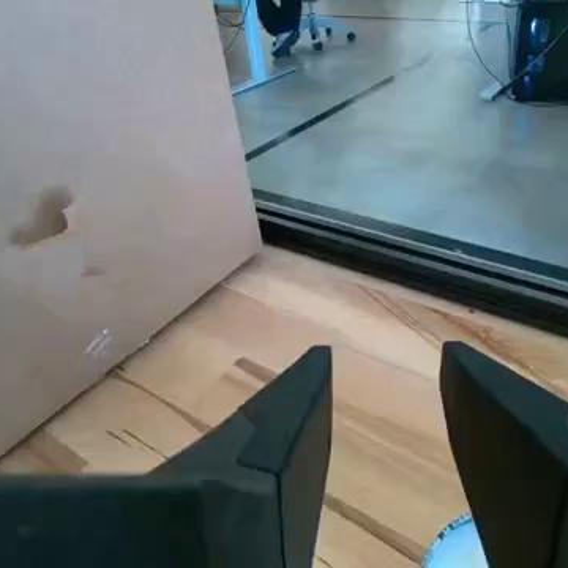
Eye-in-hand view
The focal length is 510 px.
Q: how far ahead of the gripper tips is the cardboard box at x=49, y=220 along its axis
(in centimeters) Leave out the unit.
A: 12.4
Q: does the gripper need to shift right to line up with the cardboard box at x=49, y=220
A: nope
